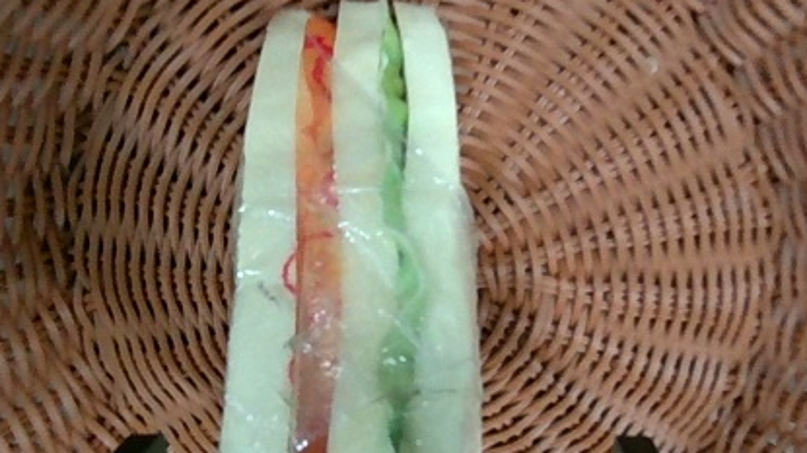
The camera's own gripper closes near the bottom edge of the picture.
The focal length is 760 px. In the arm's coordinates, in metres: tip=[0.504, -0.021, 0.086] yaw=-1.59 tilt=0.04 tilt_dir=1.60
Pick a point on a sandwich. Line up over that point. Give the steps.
Sandwich: at (347, 362)
Spot straight below the gripper: (396, 447)
Offset right in the picture ≈ -0.006 m
Offset up in the picture ≈ 0.026 m
Picture right, in the arm's axes = (cos(yaw), sin(yaw)) = (cos(-1.59), sin(-1.59)) = (-0.019, -1.000)
Picture up, in the arm's axes = (-sin(yaw), cos(yaw)) = (1.000, -0.019)
Move = offset right * picture right + offset up * picture up = -0.006 * (-0.019, -1.000) + 0.026 * (1.000, -0.019) = (0.026, 0.006) m
New position = tip + move = (0.504, -0.021) + (0.026, 0.006) = (0.530, -0.015) m
Distance to move = sqrt(0.026^2 + 0.006^2) = 0.027 m
Lined up before moving (within 0.02 m)? 0.027 >= 0.02, so no
